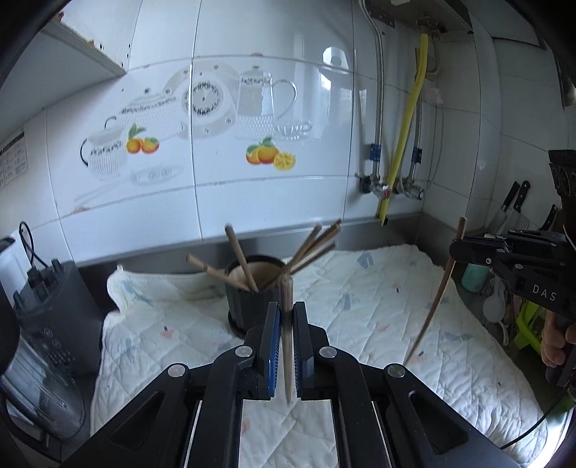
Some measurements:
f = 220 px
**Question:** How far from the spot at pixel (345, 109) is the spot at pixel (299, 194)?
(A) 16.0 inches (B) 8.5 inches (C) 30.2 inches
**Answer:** B

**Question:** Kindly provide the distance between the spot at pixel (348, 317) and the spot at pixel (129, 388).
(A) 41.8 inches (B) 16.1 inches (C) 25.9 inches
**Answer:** B

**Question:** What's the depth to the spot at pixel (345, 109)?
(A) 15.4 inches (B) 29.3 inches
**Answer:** A

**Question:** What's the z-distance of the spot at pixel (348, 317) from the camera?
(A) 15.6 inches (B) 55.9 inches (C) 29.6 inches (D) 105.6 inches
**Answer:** A

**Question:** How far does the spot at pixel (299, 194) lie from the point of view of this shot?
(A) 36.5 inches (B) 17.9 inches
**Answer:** B

